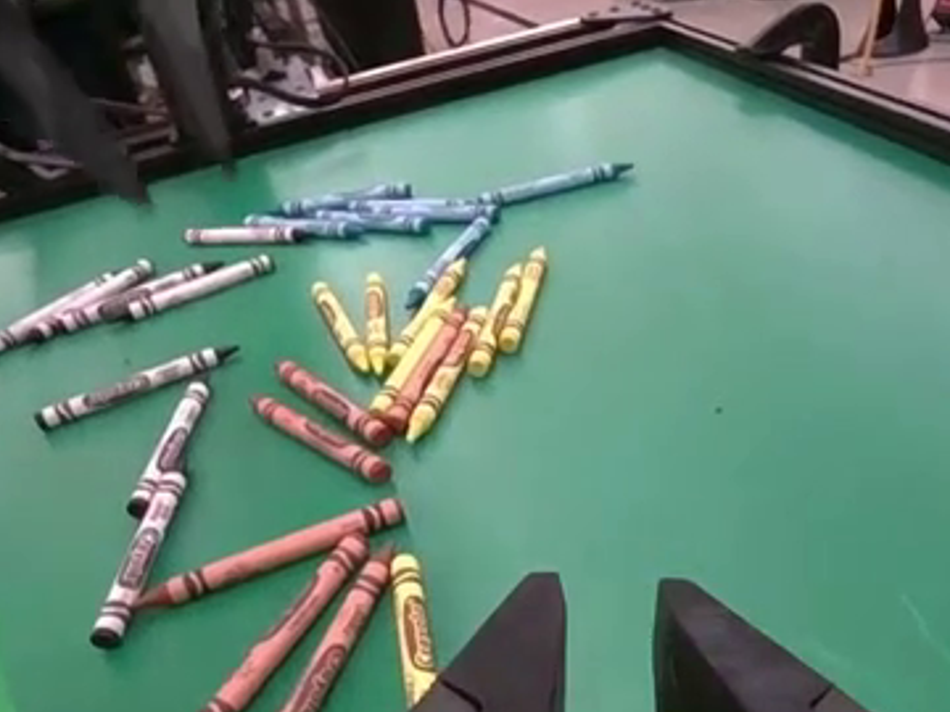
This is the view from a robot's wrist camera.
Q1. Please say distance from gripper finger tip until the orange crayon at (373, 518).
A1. 198 mm

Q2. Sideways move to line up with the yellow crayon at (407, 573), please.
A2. 50 mm to the left

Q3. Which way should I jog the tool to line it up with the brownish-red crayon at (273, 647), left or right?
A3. Left

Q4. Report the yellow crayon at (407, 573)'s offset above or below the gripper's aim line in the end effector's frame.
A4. 68 mm down

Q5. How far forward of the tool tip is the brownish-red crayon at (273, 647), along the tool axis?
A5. 125 mm

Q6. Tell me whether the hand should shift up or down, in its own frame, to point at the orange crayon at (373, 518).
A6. Down

